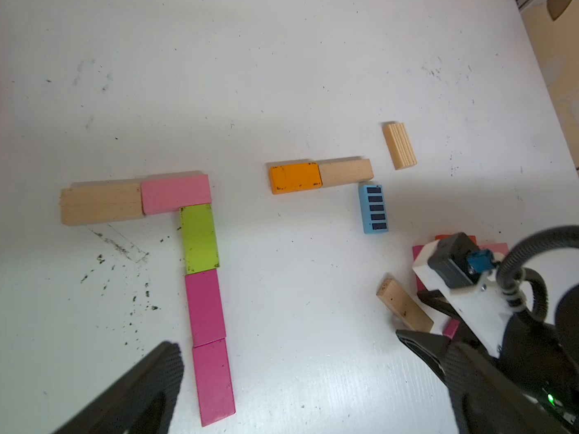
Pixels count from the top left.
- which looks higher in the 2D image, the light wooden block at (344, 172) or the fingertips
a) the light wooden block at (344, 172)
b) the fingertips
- a) the light wooden block at (344, 172)
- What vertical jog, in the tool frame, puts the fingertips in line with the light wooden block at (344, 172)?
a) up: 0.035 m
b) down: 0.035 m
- b) down: 0.035 m
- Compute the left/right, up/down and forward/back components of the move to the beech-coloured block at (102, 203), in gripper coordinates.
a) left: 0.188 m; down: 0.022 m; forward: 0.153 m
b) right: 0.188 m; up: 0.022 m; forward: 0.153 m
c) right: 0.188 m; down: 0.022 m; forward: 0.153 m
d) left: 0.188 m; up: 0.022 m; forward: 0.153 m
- a) left: 0.188 m; down: 0.022 m; forward: 0.153 m
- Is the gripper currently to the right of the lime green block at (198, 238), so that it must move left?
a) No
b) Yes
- b) Yes
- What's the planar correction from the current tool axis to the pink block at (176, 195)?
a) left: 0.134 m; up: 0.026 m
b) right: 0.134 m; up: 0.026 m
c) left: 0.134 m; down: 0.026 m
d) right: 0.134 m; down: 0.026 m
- c) left: 0.134 m; down: 0.026 m
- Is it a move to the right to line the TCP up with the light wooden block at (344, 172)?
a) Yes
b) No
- a) Yes
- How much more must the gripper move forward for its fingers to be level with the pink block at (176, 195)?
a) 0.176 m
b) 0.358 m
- a) 0.176 m
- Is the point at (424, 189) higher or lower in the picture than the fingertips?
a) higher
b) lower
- a) higher
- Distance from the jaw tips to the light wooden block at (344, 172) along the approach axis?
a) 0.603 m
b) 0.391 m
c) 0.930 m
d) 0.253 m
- d) 0.253 m
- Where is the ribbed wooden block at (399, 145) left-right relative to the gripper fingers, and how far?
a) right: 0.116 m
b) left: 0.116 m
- a) right: 0.116 m
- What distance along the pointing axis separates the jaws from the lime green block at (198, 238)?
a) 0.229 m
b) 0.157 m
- b) 0.157 m
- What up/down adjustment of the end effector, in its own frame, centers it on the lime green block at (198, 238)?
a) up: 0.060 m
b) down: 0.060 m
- b) down: 0.060 m
